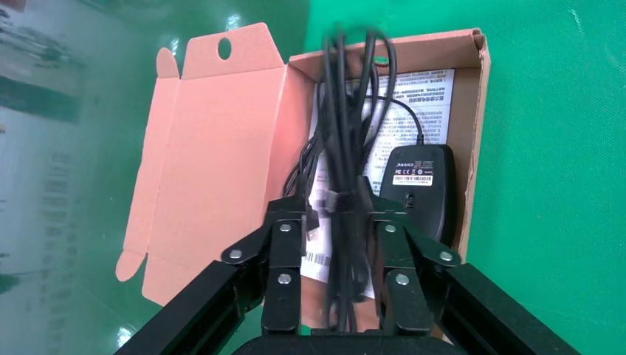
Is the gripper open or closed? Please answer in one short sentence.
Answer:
The gripper is closed on the item between its fingers.
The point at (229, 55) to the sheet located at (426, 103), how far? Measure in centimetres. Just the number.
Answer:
21.3
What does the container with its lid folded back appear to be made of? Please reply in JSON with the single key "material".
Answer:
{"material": "cardboard"}
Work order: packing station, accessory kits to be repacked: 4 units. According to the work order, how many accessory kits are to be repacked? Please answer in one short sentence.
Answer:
The work order states that 4 units are to be repacked.
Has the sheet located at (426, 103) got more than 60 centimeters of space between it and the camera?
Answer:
No.
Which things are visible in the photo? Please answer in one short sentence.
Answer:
An open box, a bundle of black cable, a black device with a label, a printed sheet, a black gripper and a green surface are visible.
